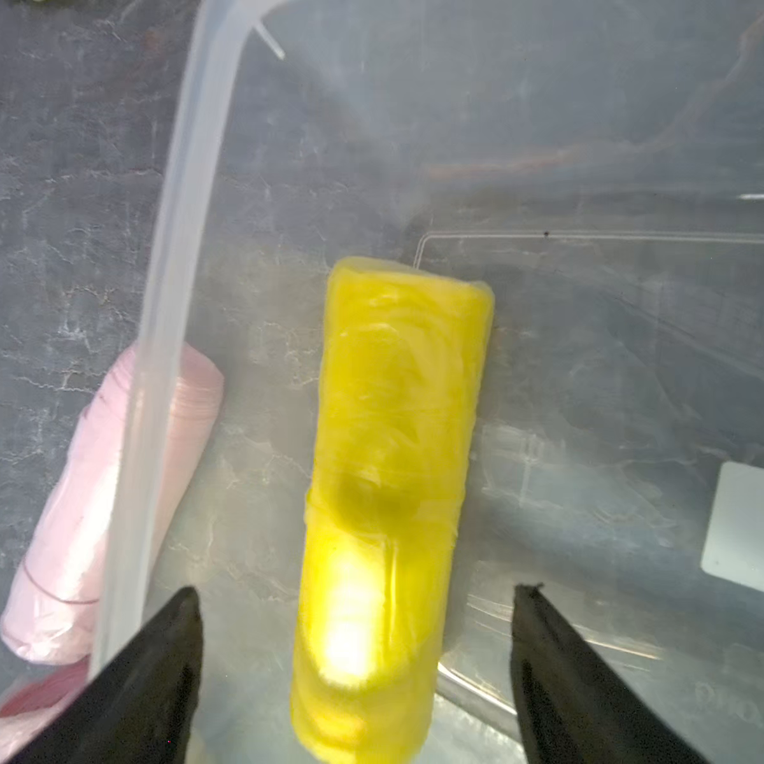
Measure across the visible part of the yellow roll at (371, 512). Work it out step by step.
Physical size ~ 4.2 cm
Edge pixels: (306, 505), (457, 522)
Size in pixels = sqrt((457 - 306)**2 + (522 - 505)**2) = 152 px
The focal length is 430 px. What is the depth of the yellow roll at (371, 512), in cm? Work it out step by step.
Distance = focal length * physical size / size in pixels = 430 * 4.2 / 152 = 11.9 cm
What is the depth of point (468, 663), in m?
0.148
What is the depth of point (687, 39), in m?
0.127
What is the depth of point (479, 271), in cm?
15.1
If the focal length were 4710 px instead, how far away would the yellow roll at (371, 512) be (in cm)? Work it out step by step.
Distance = focal length * physical size / size in pixels = 4710 * 4.2 / 152 = 130.1 cm
